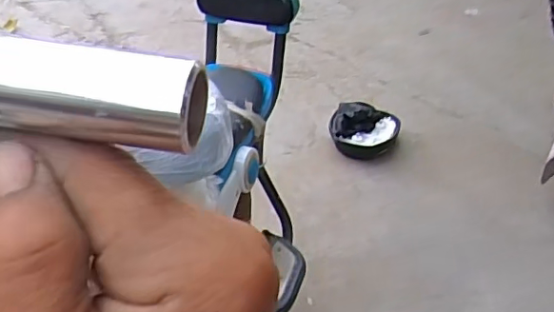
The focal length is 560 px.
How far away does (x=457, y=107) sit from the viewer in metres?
1.95

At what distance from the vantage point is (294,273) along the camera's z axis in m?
1.04

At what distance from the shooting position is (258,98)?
0.99 meters

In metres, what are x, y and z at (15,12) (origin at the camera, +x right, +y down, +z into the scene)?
(-1.171, -0.642, 2.499)

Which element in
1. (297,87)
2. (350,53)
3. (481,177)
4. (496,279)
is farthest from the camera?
(350,53)

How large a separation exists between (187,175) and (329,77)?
4.962ft

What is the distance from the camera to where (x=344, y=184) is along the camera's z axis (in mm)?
1660

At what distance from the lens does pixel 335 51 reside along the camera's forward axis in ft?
7.69

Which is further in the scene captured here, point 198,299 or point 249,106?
point 249,106

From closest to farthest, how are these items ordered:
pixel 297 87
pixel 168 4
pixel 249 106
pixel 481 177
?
pixel 249 106 < pixel 481 177 < pixel 297 87 < pixel 168 4

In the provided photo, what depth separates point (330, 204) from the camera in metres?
1.60

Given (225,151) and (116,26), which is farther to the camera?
(116,26)

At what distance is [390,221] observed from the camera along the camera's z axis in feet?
4.86

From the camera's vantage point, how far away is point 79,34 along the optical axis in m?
2.40

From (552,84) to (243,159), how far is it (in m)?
1.18

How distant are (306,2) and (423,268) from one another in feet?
5.89

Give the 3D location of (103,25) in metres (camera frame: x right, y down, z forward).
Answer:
(-0.761, -0.573, 2.443)

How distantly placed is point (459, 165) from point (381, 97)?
0.48 metres

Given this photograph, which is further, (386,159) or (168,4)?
(168,4)

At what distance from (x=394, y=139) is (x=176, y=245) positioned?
1.69 metres

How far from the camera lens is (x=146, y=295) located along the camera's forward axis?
122mm

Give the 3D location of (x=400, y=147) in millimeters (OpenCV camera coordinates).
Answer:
(389, -26, 1759)

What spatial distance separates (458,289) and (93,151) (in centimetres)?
134.1
